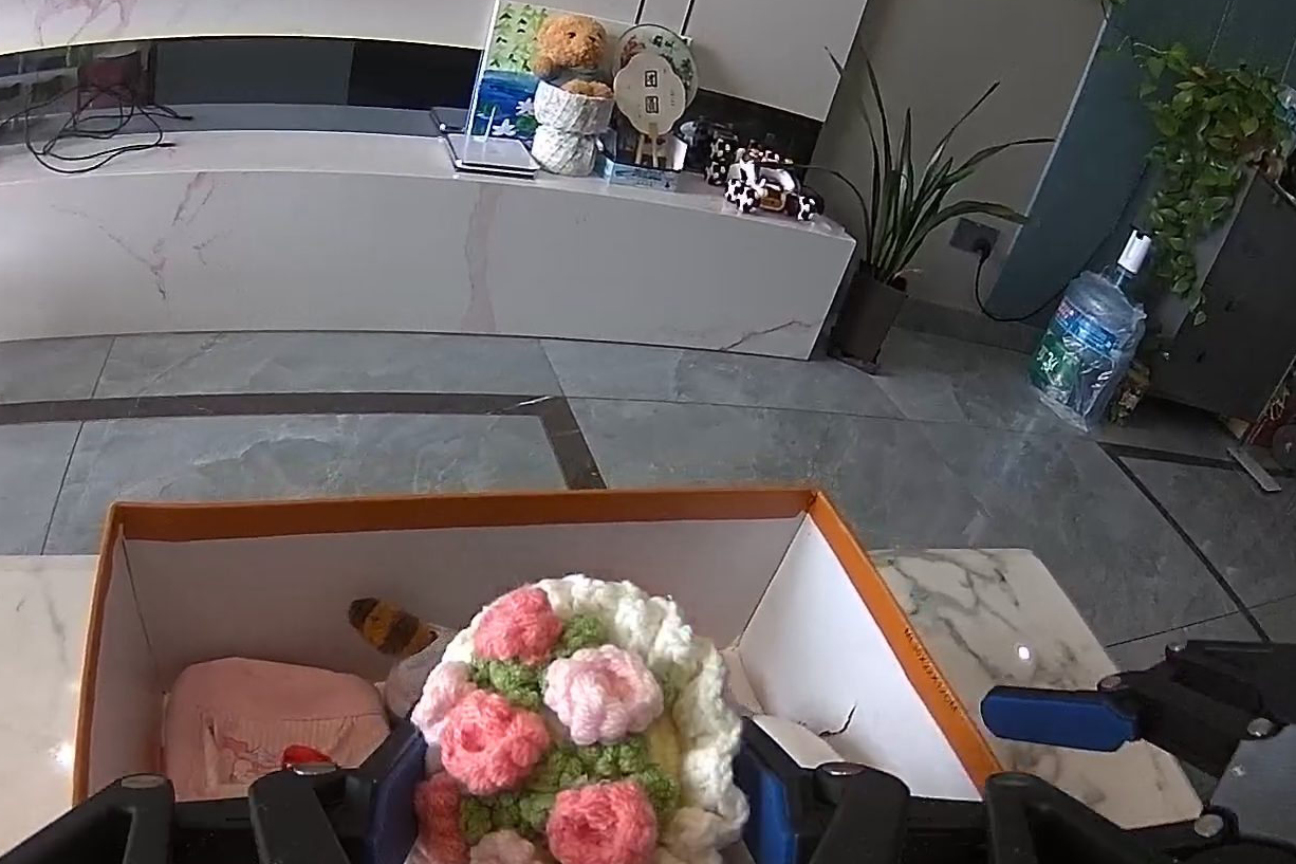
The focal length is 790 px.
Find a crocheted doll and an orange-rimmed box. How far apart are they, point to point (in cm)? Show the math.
Crocheted doll: at (580, 740), depth: about 11.5 cm
Orange-rimmed box: at (475, 510), depth: about 29.0 cm
Difference in the image plane: about 5.8 cm
Depth difference = 29.0 - 11.5 = 17.5 cm
Total distance = sqrt(difference in the image plane^2 + depth difference^2) = sqrt(5.8^2 + 17.5^2) = 18.4 cm
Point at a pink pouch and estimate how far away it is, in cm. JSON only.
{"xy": [274, 724], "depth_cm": 27.8}
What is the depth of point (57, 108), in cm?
103.9
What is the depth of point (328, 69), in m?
1.22
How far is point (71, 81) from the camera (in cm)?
102.5
